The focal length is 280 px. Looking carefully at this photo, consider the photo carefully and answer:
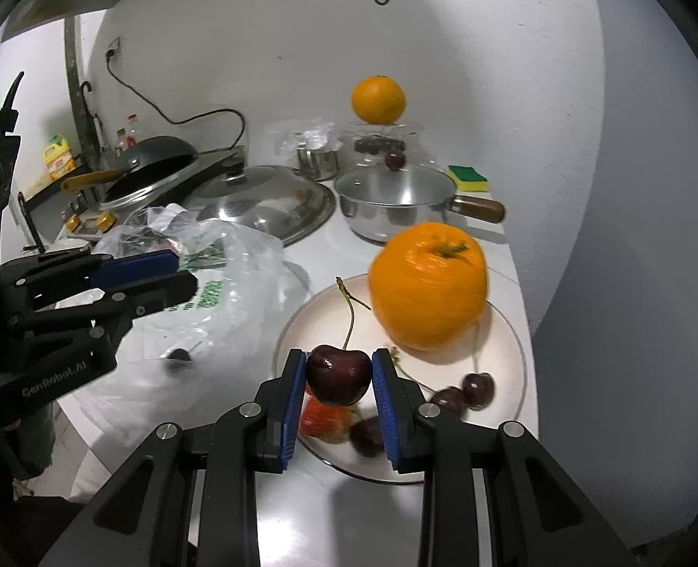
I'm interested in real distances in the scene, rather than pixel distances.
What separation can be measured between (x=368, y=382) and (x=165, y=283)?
11.3 cm

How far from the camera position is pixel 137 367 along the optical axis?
0.725 feet

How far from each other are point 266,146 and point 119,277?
25.67 inches

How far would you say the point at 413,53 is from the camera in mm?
429

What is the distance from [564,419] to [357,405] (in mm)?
383

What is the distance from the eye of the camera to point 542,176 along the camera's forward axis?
49.9 cm

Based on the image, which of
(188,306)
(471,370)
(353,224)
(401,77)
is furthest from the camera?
(401,77)

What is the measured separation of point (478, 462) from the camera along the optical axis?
2.50 inches

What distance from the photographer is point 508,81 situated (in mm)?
400

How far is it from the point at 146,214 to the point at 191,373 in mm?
264

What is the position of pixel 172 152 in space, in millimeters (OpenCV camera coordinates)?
(-437, -330, 551)

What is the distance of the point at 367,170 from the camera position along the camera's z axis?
1.300 feet

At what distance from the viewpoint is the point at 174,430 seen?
2.46 inches

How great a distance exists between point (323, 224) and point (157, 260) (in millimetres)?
296

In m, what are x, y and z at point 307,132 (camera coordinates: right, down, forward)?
(-0.080, -0.299, 0.497)

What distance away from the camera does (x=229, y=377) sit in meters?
0.220

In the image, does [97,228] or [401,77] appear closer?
[97,228]

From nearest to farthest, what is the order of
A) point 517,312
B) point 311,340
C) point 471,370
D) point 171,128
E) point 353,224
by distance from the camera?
point 471,370, point 311,340, point 517,312, point 353,224, point 171,128

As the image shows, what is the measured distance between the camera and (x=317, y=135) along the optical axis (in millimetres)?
493

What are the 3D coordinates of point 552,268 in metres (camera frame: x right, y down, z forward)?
(0.554, -0.040, 0.622)

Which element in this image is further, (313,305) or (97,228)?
(97,228)

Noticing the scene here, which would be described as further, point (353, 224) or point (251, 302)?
point (353, 224)

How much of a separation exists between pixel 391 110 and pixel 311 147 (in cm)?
17.2
